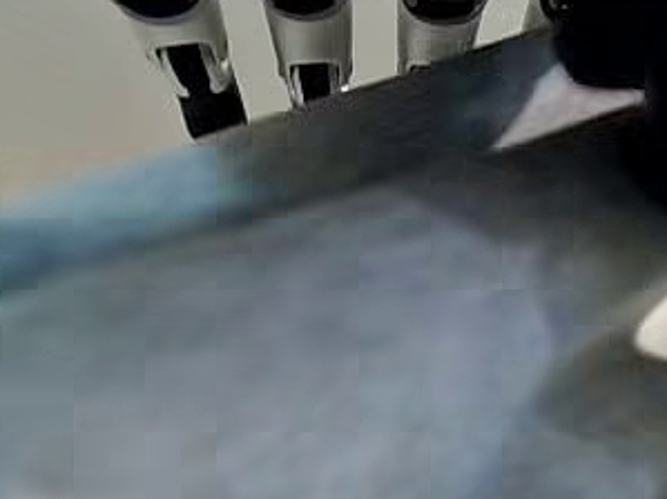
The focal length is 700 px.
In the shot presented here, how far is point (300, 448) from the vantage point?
7.5 centimetres

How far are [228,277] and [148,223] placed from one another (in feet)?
0.05

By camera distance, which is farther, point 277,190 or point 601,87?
point 277,190

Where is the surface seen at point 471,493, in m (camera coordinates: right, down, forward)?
(0.014, 0.024, 0.066)

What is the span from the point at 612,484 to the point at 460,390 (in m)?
0.02

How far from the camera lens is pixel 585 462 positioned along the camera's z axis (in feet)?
0.22

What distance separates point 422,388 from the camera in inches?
2.74

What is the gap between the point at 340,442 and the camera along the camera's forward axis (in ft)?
0.23

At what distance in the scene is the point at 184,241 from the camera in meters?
0.09

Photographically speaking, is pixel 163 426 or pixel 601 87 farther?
pixel 163 426

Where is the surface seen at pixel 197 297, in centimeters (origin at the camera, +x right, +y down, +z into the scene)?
(-1.7, 0.6, 8.8)

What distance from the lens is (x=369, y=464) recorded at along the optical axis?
7.0cm

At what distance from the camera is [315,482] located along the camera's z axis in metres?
0.07

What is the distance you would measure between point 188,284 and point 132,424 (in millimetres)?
18

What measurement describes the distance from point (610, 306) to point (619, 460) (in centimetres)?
1.6

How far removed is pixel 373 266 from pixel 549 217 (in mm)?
21

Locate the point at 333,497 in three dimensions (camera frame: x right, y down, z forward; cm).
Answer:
(0.0, 2.7, 7.4)

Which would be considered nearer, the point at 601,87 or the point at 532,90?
the point at 601,87

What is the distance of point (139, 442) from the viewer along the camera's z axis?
0.270 ft

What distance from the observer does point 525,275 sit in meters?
0.07
